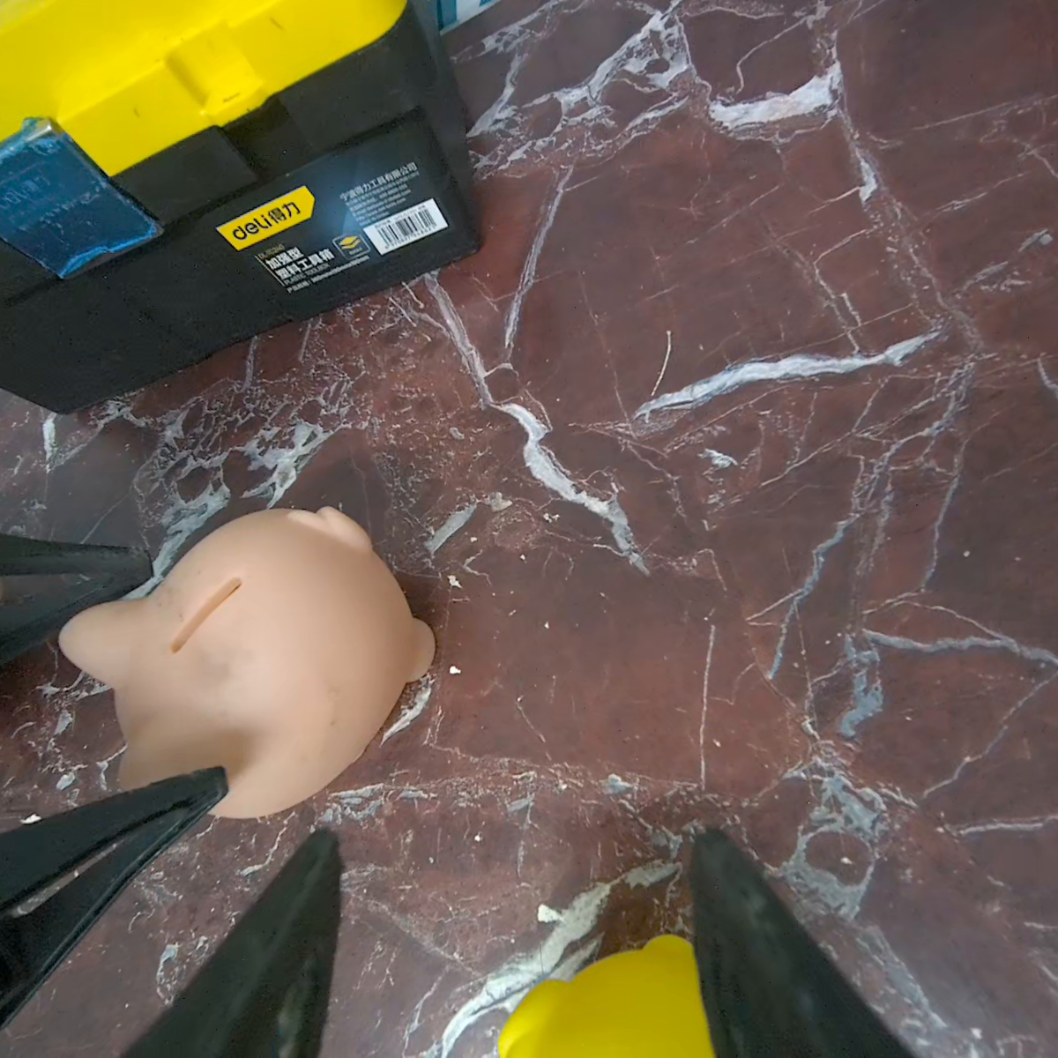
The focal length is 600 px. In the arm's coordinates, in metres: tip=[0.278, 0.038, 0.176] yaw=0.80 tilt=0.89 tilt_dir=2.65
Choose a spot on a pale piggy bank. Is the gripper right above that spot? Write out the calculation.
Pale piggy bank: pixel (263, 659)
Where the gripper would land: (641, 811)
Offset right in the picture ≈ -0.114 m
Offset up in the picture ≈ 0.046 m
Picture right, in the arm's axes = (cos(yaw), sin(yaw)) = (cos(0.80), sin(0.80)) = (0.697, 0.717)
Picture up, in the arm's axes = (-sin(yaw), cos(yaw)) = (-0.717, 0.697)
Move = offset right * picture right + offset up * picture up = -0.114 * (0.697, 0.717) + 0.046 * (-0.717, 0.697) = (-0.112, -0.050) m
Goal = tip + move = (0.278, 0.038) + (-0.112, -0.050) = (0.166, -0.012) m
Length of the move = sqrt((-0.112)^2 + (-0.050)^2) = 0.123 m
Lined up (within 0.02 m)? 0.123 >= 0.02, so no
